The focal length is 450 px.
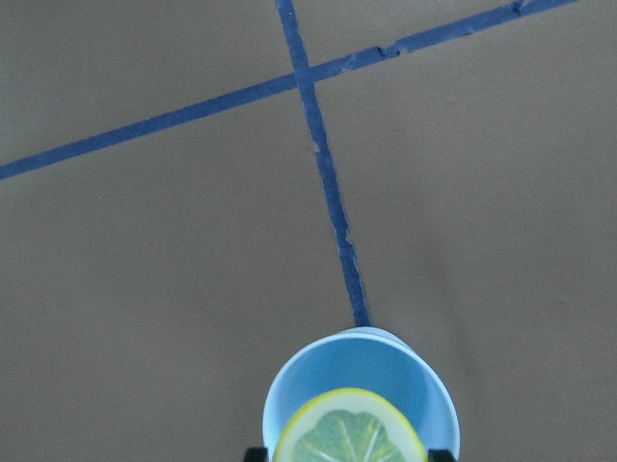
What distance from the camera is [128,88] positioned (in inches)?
11.54

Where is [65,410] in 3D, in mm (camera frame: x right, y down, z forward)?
(-160, 119, 290)

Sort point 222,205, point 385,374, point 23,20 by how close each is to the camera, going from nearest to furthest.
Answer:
point 385,374 → point 222,205 → point 23,20

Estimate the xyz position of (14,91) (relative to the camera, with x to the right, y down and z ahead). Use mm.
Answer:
(-205, -96, 308)

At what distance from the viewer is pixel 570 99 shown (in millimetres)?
246

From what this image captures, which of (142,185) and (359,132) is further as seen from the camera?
(142,185)

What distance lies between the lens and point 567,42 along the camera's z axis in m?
0.248

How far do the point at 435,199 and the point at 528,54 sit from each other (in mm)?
97

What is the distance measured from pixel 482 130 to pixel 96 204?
0.245 m

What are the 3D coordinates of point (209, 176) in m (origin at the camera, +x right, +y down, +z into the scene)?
(-0.063, -0.033, 0.281)

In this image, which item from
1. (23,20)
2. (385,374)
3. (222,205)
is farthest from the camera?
(23,20)

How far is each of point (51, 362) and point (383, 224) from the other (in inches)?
9.22

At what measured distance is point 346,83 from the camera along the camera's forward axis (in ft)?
0.879

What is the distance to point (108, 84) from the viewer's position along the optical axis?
0.296 metres

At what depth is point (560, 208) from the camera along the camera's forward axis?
0.804 feet

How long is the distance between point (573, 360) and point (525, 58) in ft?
0.557

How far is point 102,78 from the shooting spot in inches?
11.69

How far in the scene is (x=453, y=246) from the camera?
0.254 metres

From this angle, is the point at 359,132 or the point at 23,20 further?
the point at 23,20

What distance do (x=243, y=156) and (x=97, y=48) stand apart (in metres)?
0.128

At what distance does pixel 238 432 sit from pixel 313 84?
0.713 feet

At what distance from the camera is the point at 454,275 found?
0.253m

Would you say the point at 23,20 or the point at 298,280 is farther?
the point at 23,20
